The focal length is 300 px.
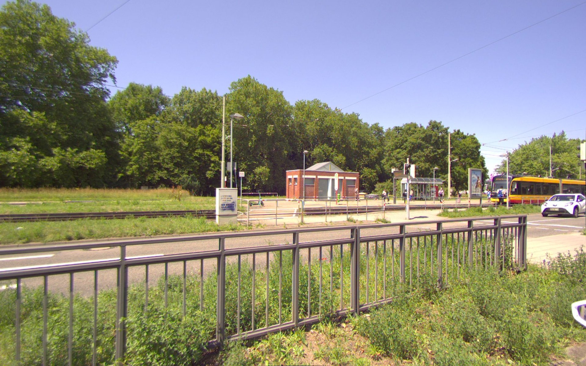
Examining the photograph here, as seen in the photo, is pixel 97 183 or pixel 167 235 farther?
pixel 97 183

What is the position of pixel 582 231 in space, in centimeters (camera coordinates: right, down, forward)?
(987, 153, 1032)

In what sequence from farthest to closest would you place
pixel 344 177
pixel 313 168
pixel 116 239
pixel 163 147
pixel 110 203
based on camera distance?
1. pixel 163 147
2. pixel 344 177
3. pixel 313 168
4. pixel 110 203
5. pixel 116 239

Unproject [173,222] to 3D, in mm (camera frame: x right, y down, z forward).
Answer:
(-4384, 1297, 10840)

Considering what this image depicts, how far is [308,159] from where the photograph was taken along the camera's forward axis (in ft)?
251

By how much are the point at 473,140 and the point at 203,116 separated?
205ft

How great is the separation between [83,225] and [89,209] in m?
8.30

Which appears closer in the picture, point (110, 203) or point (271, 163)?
point (110, 203)

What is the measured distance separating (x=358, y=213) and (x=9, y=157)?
3458cm

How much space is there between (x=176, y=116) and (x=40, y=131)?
2554 centimetres

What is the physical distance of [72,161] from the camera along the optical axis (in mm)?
35069

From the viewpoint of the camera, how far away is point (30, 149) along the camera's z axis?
3284 centimetres

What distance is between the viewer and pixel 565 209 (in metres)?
19.1

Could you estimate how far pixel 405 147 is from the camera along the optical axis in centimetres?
6067

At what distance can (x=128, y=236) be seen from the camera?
9.22 metres

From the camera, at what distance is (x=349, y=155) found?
257ft

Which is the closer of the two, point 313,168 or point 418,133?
point 313,168

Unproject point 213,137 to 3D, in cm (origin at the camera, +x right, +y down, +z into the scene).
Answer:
(-1390, -779, 5093)

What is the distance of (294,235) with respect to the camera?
31.8 feet

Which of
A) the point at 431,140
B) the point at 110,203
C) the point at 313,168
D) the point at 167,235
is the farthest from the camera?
the point at 431,140

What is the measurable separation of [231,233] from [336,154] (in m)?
59.8

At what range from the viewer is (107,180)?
41.9 m

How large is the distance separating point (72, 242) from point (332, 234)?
777 cm
